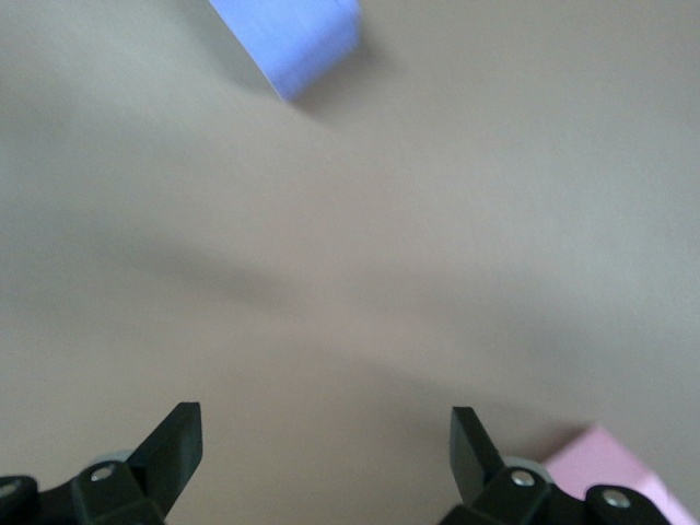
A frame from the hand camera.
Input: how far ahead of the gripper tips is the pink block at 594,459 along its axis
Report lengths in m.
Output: Around 0.138 meters.
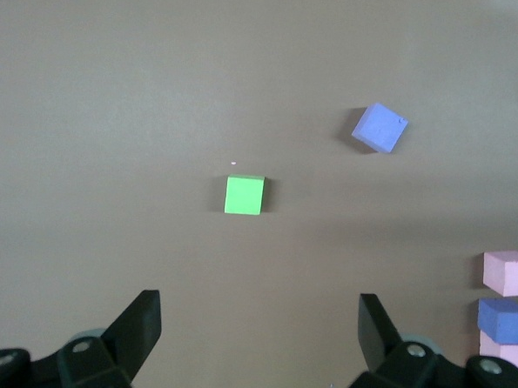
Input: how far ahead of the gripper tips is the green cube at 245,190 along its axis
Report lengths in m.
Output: Around 0.399 meters.
